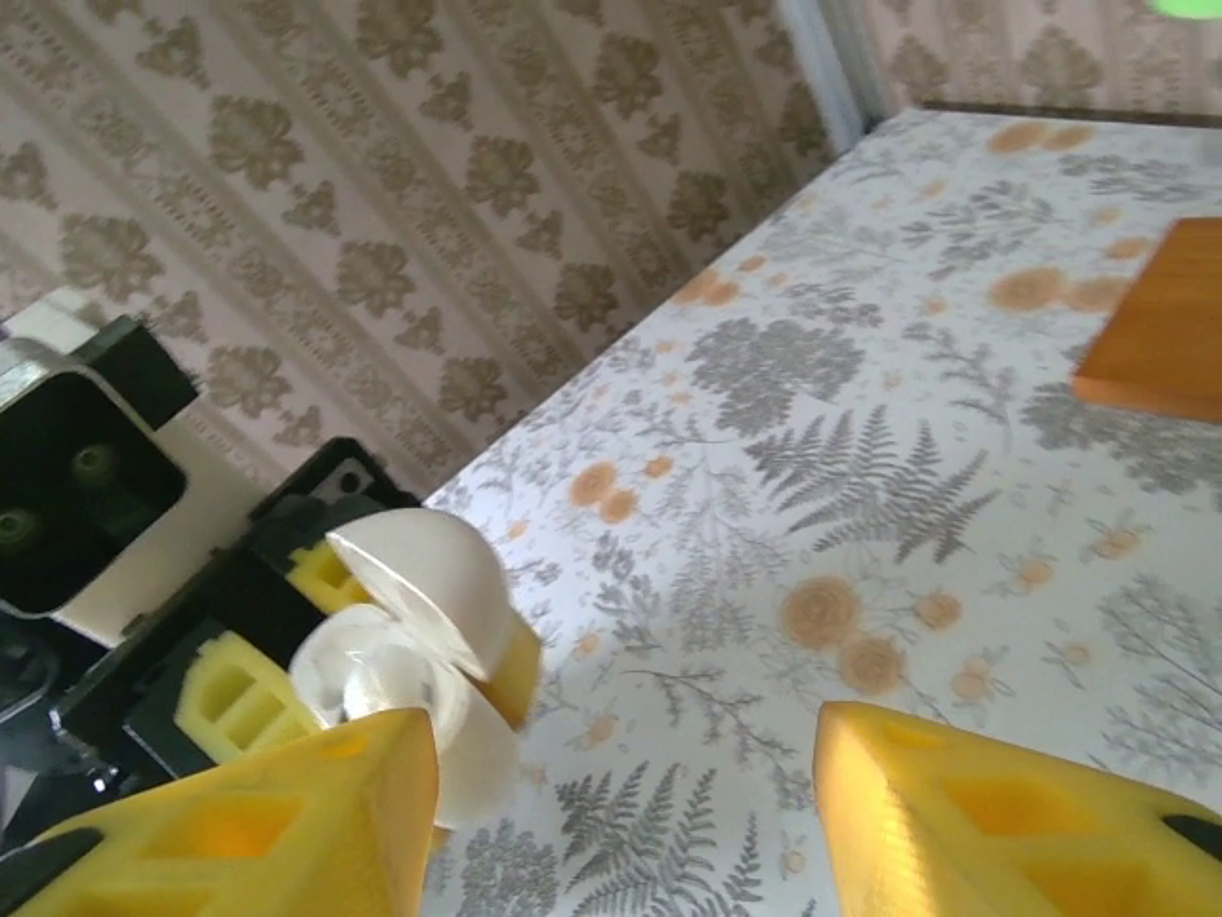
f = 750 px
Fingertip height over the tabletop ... 23.8 centimeters
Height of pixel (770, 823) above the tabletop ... 0.0 centimeters
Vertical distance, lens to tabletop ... 31.5 centimeters
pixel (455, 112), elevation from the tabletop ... 21.6 centimeters
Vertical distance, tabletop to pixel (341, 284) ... 16.8 centimeters
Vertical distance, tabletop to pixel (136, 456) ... 27.9 centimeters
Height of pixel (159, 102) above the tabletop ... 34.5 centimeters
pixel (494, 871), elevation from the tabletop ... 0.0 centimeters
